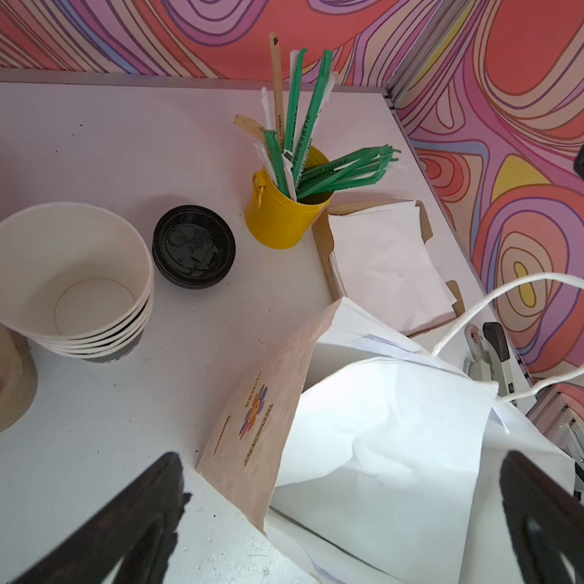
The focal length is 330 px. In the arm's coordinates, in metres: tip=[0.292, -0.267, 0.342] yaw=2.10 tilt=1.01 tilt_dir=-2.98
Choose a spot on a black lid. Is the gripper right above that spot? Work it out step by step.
Black lid: at (194, 240)
Where the gripper would land: (191, 457)
Error right in the picture ~ -0.041 m
Error up in the picture ~ 0.228 m
Picture right, in the arm's axes = (cos(yaw), sin(yaw)) = (cos(2.10), sin(2.10)) = (-0.505, 0.863)
Picture up, in the arm's axes = (-sin(yaw), cos(yaw)) = (-0.863, -0.505)
Move = error right * picture right + error up * picture up = -0.041 * (-0.505, 0.863) + 0.228 * (-0.863, -0.505) = (-0.176, -0.151) m
Goal = tip + move = (0.292, -0.267) + (-0.176, -0.151) = (0.116, -0.418) m
Length of the move = sqrt((-0.176)**2 + (-0.151)**2) = 0.232 m
Lined up (within 0.02 m)? 0.232 >= 0.02, so no
